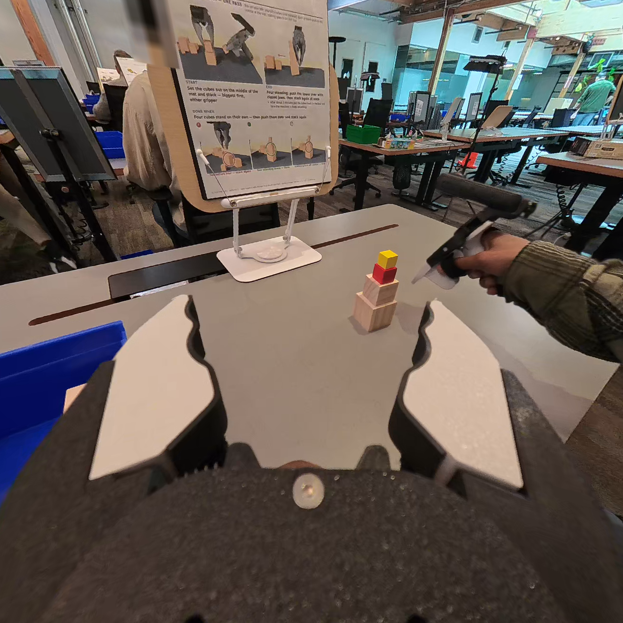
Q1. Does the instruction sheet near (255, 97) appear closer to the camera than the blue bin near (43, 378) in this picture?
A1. Nope.

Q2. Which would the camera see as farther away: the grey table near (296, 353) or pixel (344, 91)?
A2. pixel (344, 91)

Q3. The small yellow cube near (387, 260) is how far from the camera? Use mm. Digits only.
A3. 386

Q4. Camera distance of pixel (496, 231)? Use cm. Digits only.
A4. 36.3

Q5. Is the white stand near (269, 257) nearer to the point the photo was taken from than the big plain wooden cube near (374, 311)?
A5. Nope.

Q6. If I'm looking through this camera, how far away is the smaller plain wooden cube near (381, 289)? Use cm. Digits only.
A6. 41.0

